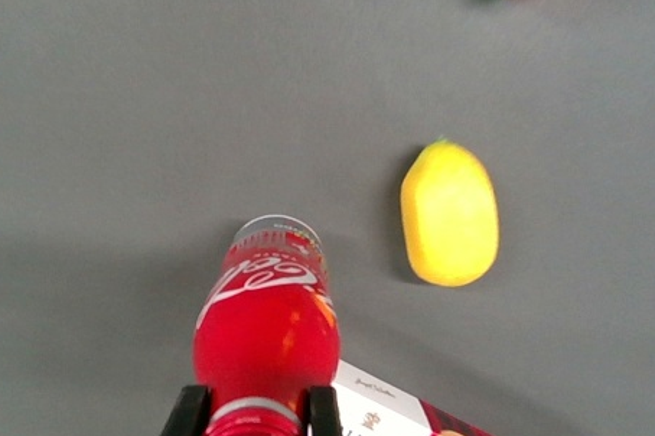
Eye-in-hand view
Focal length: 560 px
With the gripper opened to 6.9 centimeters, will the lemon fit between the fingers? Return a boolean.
true
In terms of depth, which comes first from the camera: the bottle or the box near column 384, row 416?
bottle
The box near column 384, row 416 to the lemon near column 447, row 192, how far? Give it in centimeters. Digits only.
14.0
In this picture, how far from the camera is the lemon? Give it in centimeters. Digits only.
29.9
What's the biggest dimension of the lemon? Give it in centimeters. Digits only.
8.3
